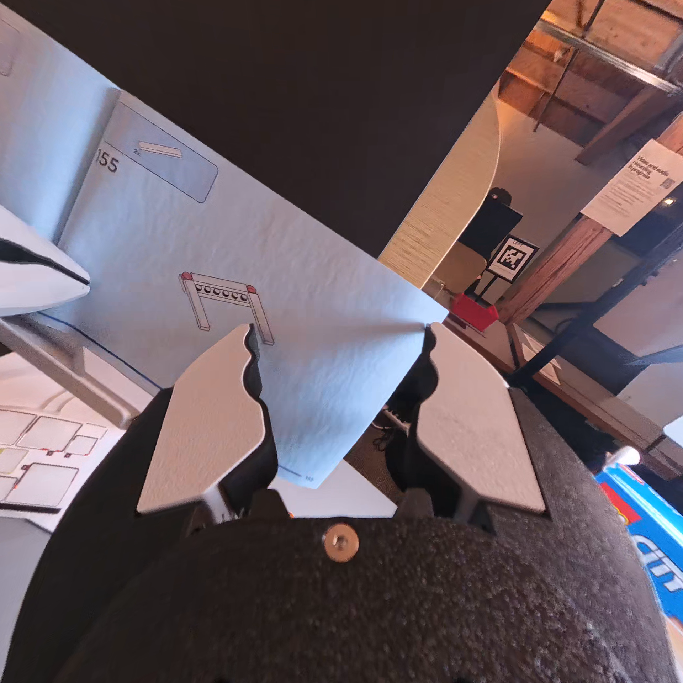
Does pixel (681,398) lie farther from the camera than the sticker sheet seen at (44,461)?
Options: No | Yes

Yes

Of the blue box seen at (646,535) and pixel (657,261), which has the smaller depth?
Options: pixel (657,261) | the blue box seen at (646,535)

the blue box seen at (646,535)

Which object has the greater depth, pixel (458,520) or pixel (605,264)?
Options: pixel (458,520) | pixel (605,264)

pixel (605,264)

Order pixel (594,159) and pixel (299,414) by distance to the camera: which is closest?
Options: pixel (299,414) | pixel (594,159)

pixel (299,414)

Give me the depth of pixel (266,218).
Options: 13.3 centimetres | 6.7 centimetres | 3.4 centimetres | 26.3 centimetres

13.3 centimetres

